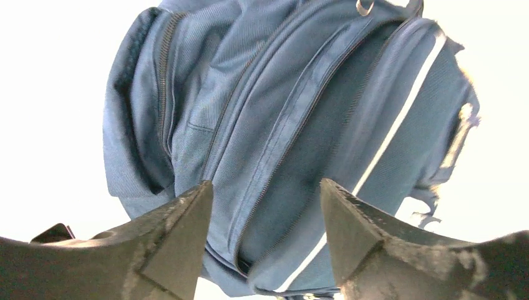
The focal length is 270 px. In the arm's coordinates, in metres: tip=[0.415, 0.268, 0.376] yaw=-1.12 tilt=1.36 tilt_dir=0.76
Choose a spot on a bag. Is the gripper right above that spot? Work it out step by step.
Bag: at (274, 94)
Spot straight below the gripper: (497, 218)
Offset right in the image ≈ -0.008 m
Offset up in the image ≈ 0.066 m
Image right, in the arm's axes = (cos(yaw), sin(yaw)) = (cos(-1.12), sin(-1.12)) = (0.436, -0.900)
Image up, in the arm's axes = (-sin(yaw), cos(yaw)) = (0.900, 0.436)
Move = offset right × image right + offset up × image up = -0.008 × (0.436, -0.900) + 0.066 × (0.900, 0.436) = (0.056, 0.036) m
New position = tip + move = (0.415, 0.268) + (0.056, 0.036) = (0.471, 0.304) m
Distance to move = √(0.056² + 0.036²) = 0.067 m
Lined up (within 0.02 m)? 0.067 ≥ 0.02, so no
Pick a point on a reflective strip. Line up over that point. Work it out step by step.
Reflective strip: at (440, 35)
Spot straight below the gripper: (497, 218)
Offset right in the image ≈ 0.068 m (measured parallel to the ground, though from here the point appears left of the landing spot)
Offset up in the image ≈ 0.105 m
Image right, in the arm's axes = (cos(yaw), sin(yaw)) = (cos(-1.12), sin(-1.12)) = (0.436, -0.900)
Image up, in the arm's axes = (-sin(yaw), cos(yaw)) = (0.900, 0.436)
Move = offset right × image right + offset up × image up = 0.068 × (0.436, -0.900) + 0.105 × (0.900, 0.436) = (0.124, -0.015) m
New position = tip + move = (0.415, 0.268) + (0.124, -0.015) = (0.539, 0.253) m
Distance to move = √(0.124² + (-0.015)²) = 0.125 m
Lined up before the move (within 0.02 m)? 0.125 ≥ 0.02, so no
